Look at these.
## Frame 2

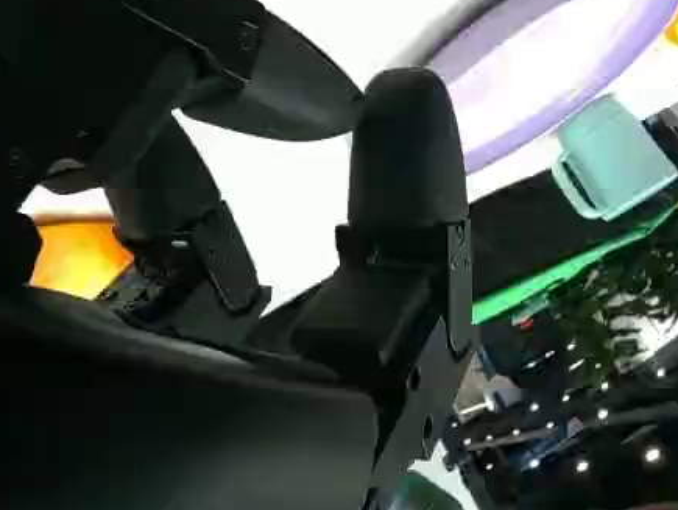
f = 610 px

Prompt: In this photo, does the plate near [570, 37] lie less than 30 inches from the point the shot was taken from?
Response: Yes

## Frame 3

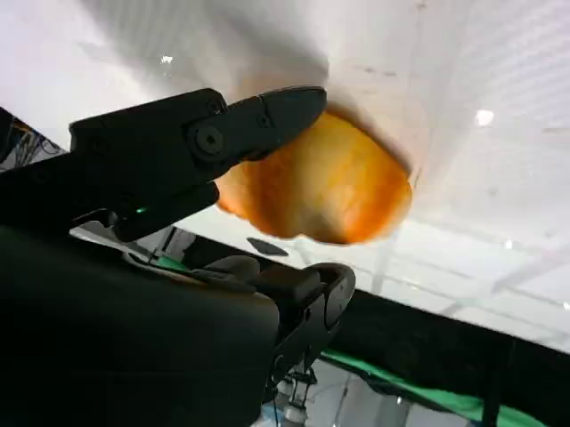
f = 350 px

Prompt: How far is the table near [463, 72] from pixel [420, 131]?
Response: 1.3 inches

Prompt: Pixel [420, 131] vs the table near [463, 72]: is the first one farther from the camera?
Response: Yes

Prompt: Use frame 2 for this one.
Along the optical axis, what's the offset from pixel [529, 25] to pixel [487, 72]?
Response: 3.0 inches

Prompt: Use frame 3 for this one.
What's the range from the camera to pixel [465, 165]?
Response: 5.5 inches

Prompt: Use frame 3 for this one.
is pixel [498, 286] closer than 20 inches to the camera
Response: Yes

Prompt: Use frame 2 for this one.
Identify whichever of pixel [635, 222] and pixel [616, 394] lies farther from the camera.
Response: Pixel [616, 394]

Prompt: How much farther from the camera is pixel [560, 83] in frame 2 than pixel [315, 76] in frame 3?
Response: 10.2 inches

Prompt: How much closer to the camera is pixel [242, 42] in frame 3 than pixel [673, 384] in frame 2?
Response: 154.7 inches

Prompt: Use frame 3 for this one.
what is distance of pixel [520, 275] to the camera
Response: 8.8 inches

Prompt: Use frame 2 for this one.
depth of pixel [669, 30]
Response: 14.7 inches

